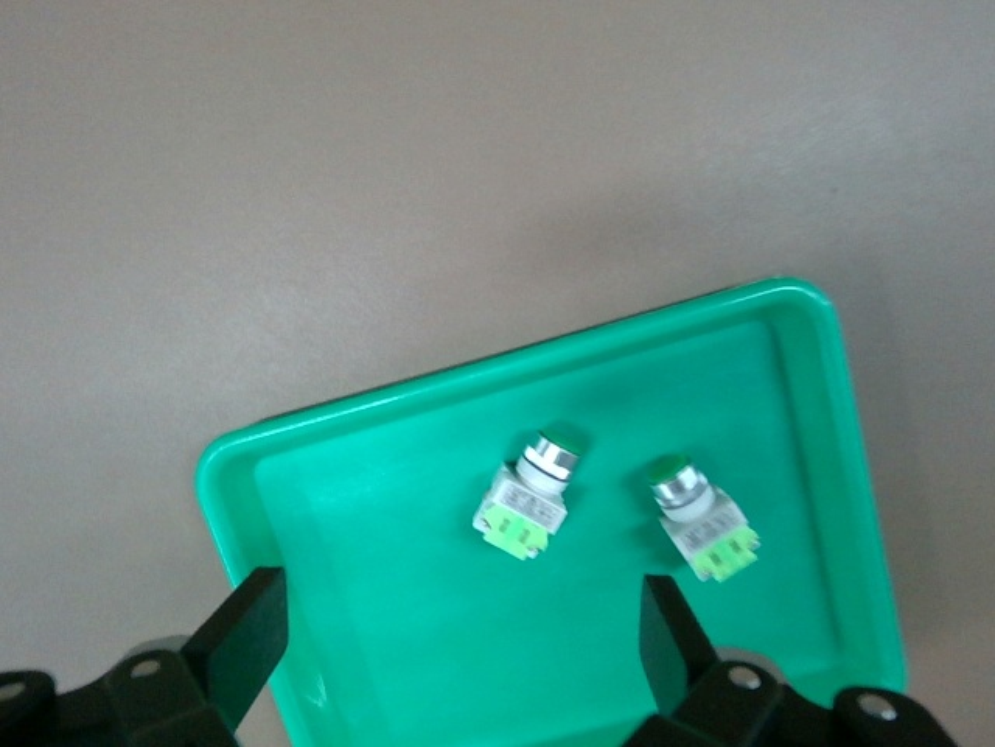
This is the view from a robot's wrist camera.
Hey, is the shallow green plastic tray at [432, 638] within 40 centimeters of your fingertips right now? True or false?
true
